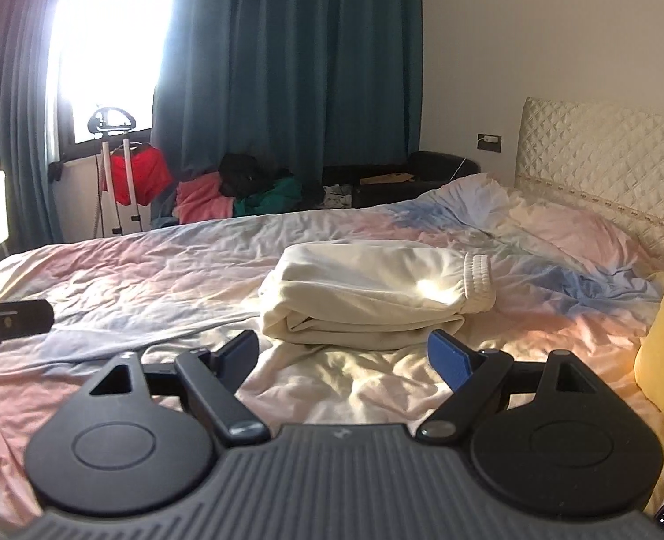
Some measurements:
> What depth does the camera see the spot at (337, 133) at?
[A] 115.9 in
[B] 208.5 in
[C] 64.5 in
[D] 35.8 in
C
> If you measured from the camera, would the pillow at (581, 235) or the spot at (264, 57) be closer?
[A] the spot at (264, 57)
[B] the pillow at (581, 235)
B
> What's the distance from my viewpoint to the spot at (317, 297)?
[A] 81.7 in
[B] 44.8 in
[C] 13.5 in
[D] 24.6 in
C
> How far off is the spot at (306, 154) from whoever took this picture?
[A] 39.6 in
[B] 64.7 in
B
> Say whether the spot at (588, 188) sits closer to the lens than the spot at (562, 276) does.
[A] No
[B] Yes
A
